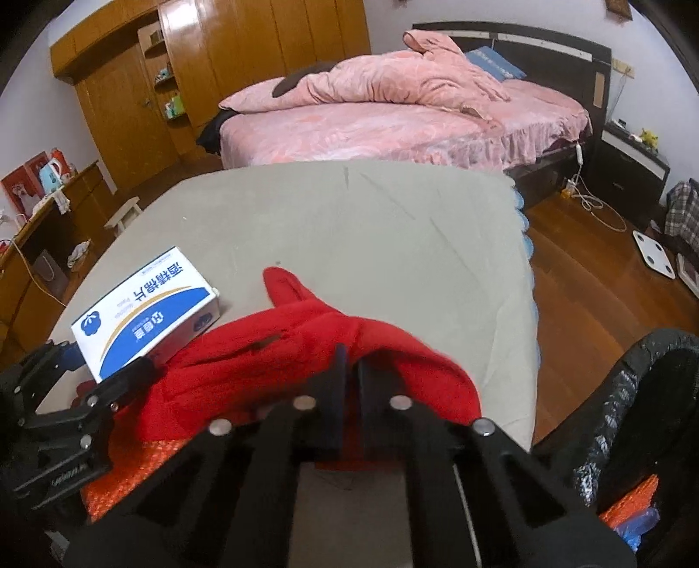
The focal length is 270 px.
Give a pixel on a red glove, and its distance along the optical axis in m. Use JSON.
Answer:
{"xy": [306, 341], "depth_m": 0.134}

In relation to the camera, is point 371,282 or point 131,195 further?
point 131,195

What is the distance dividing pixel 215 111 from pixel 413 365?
3.171 metres

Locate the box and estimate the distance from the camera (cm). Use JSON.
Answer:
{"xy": [144, 306], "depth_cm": 13.5}

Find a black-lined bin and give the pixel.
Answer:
[634, 393]

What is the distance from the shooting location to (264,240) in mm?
238

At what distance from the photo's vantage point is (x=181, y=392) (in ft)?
0.381

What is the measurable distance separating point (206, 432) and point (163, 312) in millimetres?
111

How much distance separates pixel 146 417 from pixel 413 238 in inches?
8.95

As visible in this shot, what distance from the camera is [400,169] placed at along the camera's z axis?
0.295 metres

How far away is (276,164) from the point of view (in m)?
0.366

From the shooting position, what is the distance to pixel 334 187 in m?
0.284

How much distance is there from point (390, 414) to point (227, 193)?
0.358 m

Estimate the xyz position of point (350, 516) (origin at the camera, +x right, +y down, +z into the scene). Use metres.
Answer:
(0.000, 0.109, 0.092)

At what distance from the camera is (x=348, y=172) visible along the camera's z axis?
0.304m

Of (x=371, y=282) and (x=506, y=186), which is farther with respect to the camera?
(x=506, y=186)

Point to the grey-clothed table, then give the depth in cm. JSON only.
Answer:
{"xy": [371, 227], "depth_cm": 22.6}

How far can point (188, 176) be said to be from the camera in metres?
2.104

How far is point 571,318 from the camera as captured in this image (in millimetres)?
649

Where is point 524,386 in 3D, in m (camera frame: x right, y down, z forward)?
(0.099, 0.057, 0.121)

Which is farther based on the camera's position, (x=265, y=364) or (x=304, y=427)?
(x=265, y=364)
